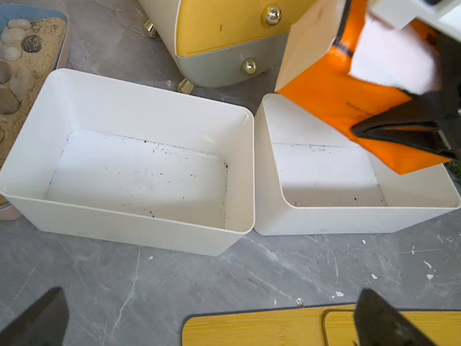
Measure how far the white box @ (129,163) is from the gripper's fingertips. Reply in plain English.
Straight-line range from the fingertips to the white box @ (129,163): 28.4cm.
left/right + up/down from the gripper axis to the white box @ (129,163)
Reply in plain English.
The alignment correction needed for the white box @ (129,163) in the end effector's frame is 9.4cm left and 10.2cm down.
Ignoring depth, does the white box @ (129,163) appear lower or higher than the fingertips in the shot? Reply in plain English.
The white box @ (129,163) is higher in the shot.
